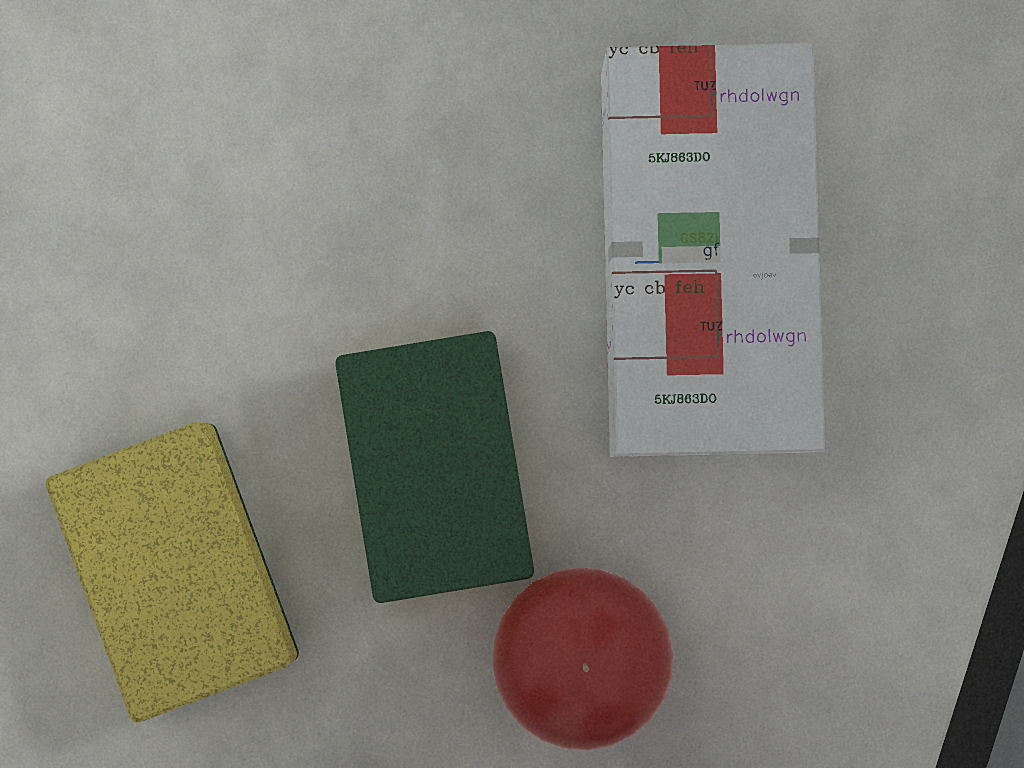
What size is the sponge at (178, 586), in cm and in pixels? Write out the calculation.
True size: about 11.0 cm
Edges: (127, 448), (217, 692)
Size in the image = sqrt((217 - 127)^2 + (692 - 448)^2) = 260 px
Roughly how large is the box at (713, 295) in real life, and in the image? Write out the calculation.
True size: about 17.0 cm
Edges: (707, 45), (717, 454)
Size in the image = sqrt((717 - 707)^2 + (454 - 45)^2) = 409 px
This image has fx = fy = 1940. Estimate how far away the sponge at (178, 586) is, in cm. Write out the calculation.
Depth = focal length * true size / size in the image = 1940 * 11.0 / 260 = 82.1 cm
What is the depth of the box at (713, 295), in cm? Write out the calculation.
Depth = focal length * true size / size in the image = 1940 * 17.0 / 409 = 80.6 cm
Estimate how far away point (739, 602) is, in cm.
85.5
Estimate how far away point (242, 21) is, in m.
0.868
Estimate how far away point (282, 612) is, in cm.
85.0
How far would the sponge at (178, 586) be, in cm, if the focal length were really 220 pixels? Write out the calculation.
Depth = focal length * true size / size in the image = 220 * 11.0 / 260 = 9.3 cm
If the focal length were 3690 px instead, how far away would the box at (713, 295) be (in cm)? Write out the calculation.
Depth = focal length * true size / size in the image = 3690 * 17.0 / 409 = 153.4 cm
